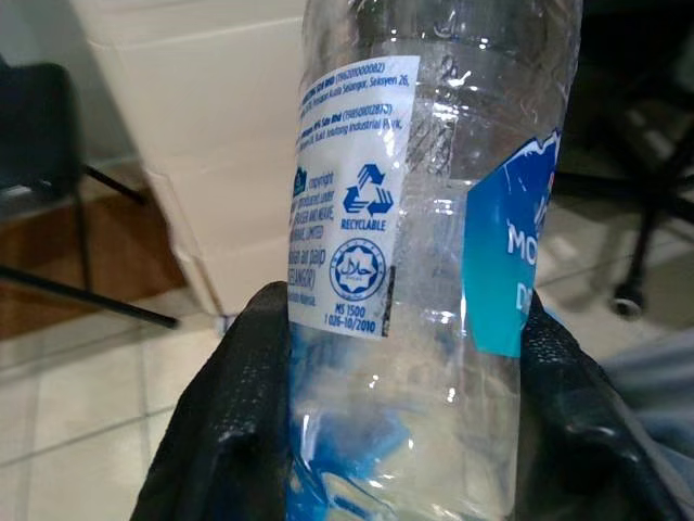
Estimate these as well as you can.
Prompt: How far from the camera would you say the point at [384, 503] is? Give it in cm. Number only.
Response: 6.4

Prompt: With the point at [304, 411] as zero, what's the depth of the point at [15, 318]? Give it in cm. Number only.
Response: 85.4

Prompt: Tell which is farther away: the point at [151, 328] or the point at [515, 393].
Response: point at [151, 328]

Prompt: depth of the point at [112, 382]
Give it in cm. Number only.
Response: 83.0

Prompt: At what distance from the camera does the point at [73, 331] appear? Give it in cm. Number only.
Response: 89.6

Prompt: Measure the point at [515, 393] to the point at [304, 411], straight line. Give it in cm. Number only.
Response: 3.1

Prompt: distance from the point at [112, 382] to the point at [151, 328]? Give it in cm. Number only.
Response: 12.2

